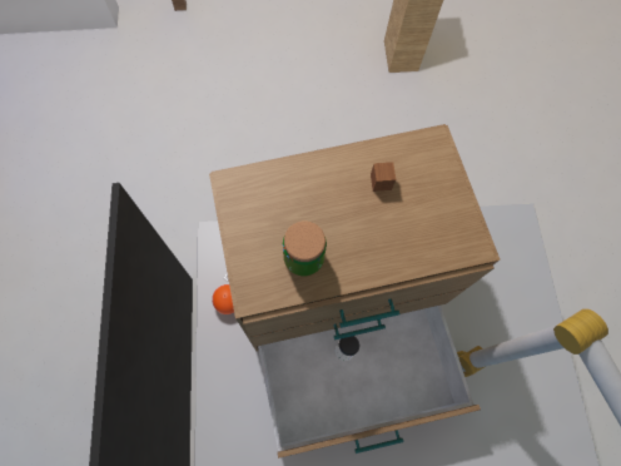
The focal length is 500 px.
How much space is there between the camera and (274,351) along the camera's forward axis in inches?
54.63

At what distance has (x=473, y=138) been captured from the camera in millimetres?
2473

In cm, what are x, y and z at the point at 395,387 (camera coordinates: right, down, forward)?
(22.7, 41.7, 136.6)

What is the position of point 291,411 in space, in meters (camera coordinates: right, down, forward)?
(-0.052, 0.475, 1.336)

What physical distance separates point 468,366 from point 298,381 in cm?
44.2

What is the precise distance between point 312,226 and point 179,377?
1.209 m

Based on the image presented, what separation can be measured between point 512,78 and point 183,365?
6.961 ft

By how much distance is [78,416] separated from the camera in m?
1.982

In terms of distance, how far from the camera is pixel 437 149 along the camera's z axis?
104.7cm

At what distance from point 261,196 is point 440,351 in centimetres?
71.1

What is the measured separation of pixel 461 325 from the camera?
1440mm

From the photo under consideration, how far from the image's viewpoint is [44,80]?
8.292ft

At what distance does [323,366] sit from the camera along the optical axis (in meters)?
1.378

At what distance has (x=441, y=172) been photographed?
103.0cm

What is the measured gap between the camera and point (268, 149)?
242.2 centimetres

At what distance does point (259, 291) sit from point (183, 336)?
1117 millimetres

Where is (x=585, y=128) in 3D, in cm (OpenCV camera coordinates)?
(134.4, -51.3, 250.8)
